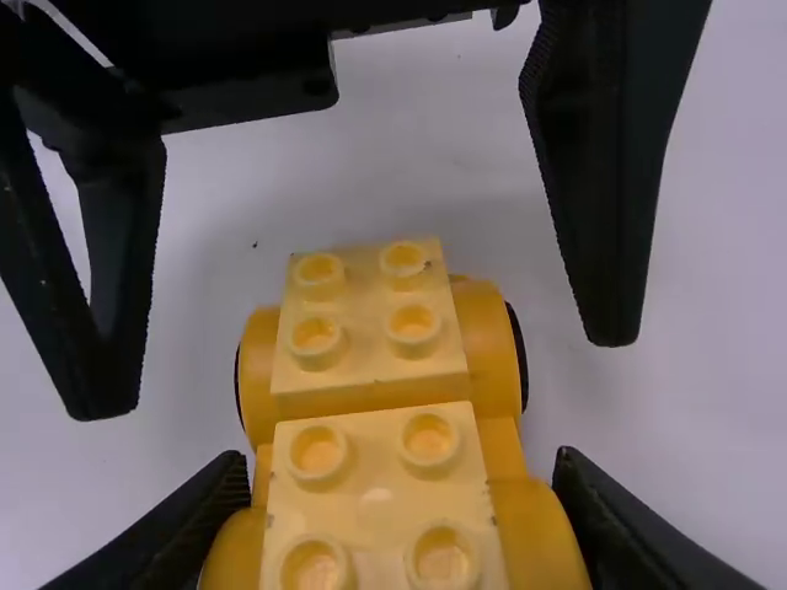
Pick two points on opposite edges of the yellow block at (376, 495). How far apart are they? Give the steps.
Real size ≈ 3.2 cm
Edge pixels: (268, 495), (488, 495)
Size in the image = 488 − 268 = 220 px
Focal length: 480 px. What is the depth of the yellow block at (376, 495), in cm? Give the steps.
Depth = focal length × real size ÷ size in the image = 480 × 3.2 ÷ 220 = 7.0 cm
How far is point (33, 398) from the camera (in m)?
0.136
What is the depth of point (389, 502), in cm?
6.6
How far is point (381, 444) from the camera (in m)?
0.072
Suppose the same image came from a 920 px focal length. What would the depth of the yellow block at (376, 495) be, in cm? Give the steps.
Depth = focal length × real size ÷ size in the image = 920 × 3.2 ÷ 220 = 13.4 cm
